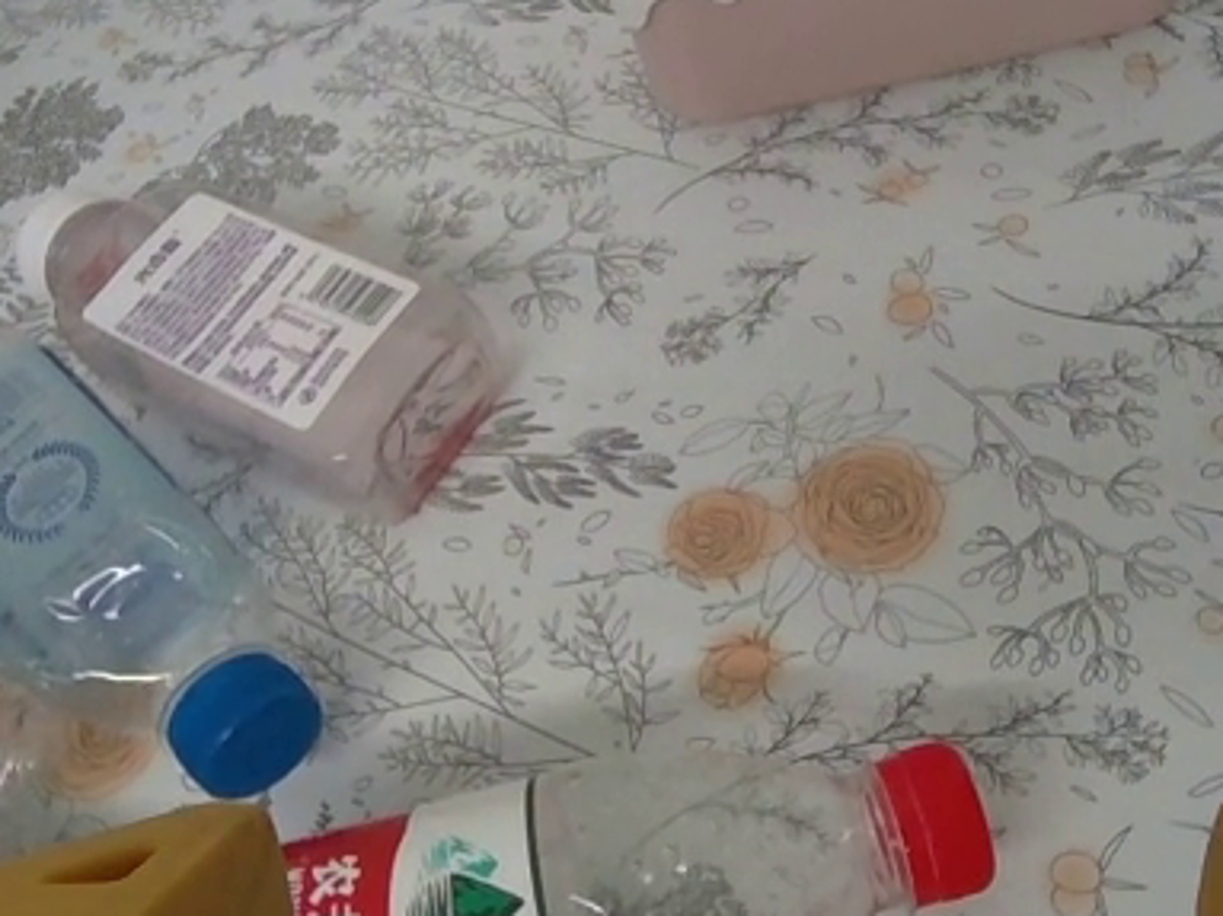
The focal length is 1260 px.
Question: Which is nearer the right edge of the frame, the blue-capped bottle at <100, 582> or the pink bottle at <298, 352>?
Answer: the pink bottle

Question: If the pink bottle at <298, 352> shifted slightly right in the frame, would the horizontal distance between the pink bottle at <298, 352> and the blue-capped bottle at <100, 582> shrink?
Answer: no

